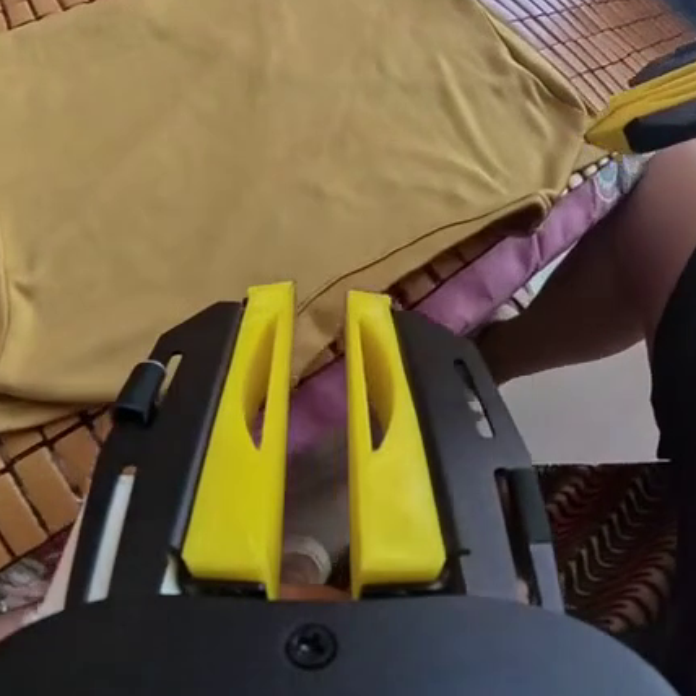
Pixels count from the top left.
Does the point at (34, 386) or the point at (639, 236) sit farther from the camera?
point at (639, 236)
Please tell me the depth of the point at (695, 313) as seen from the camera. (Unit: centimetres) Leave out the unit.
32.7
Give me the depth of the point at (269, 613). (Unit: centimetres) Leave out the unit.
5.4
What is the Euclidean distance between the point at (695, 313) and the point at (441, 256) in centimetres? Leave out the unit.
24.2
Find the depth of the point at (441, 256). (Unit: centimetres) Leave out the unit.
29.0
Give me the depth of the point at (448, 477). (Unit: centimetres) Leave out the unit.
7.7
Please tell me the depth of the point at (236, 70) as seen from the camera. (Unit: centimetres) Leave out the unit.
29.5
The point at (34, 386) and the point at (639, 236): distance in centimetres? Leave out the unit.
53.4
